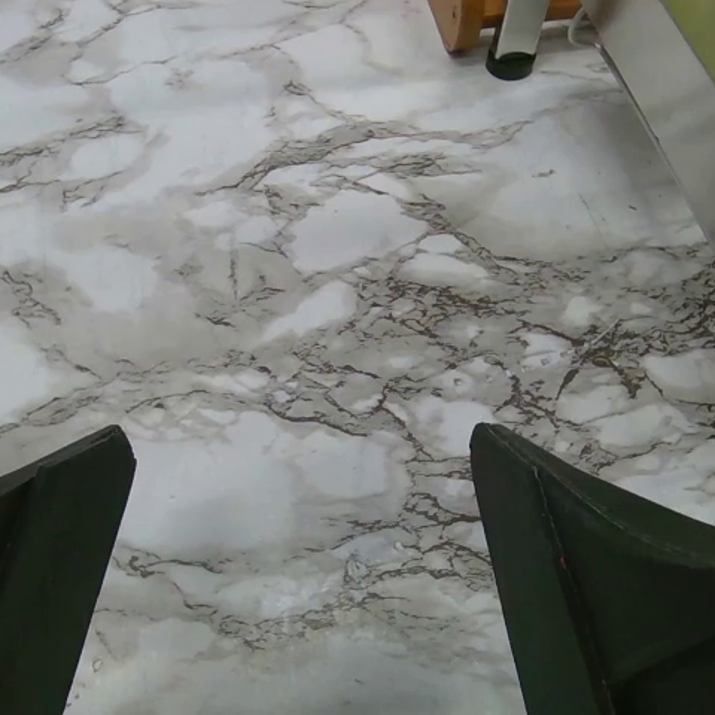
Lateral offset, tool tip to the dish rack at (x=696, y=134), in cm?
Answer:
11.9cm right
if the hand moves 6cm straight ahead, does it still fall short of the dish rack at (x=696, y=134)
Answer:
yes
